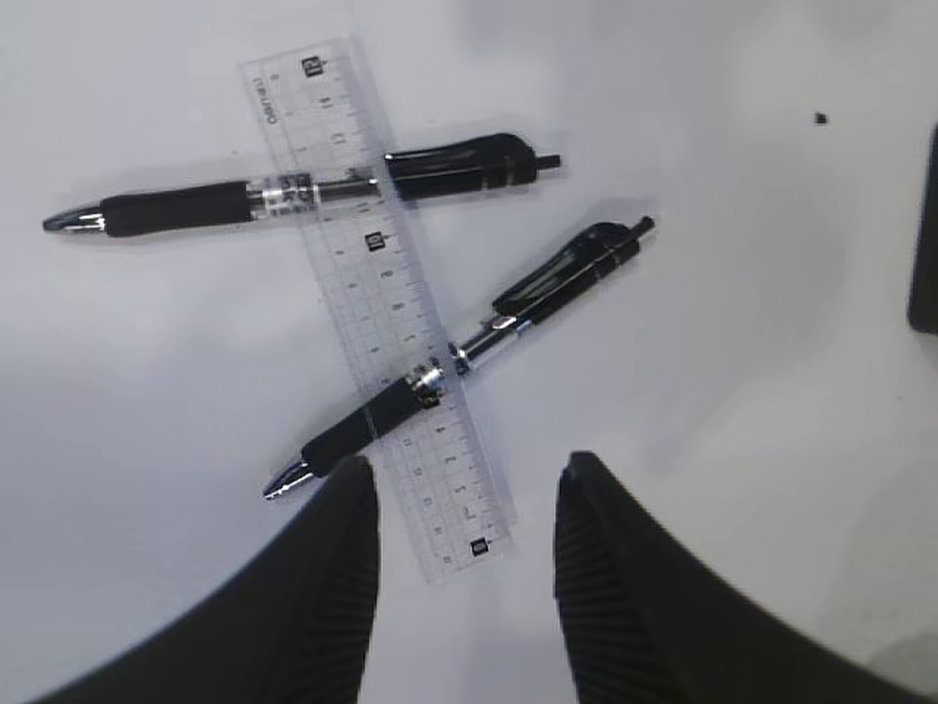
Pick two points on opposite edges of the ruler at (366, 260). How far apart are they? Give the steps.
Real span ≈ 16.3 cm
Opposite edges: (296, 50), (468, 566)
Span in the image = √((468 - 296)² + (566 - 50)²) = 544 px
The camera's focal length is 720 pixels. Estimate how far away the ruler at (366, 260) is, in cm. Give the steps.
Depth = focal length · real span / span in the image = 720 · 16.3 / 544 = 21.6 cm
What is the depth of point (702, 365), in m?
0.247
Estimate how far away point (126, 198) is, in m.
0.196
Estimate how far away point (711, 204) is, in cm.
24.1
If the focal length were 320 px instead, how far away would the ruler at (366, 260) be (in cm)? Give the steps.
Depth = focal length · real span / span in the image = 320 · 16.3 / 544 = 9.6 cm
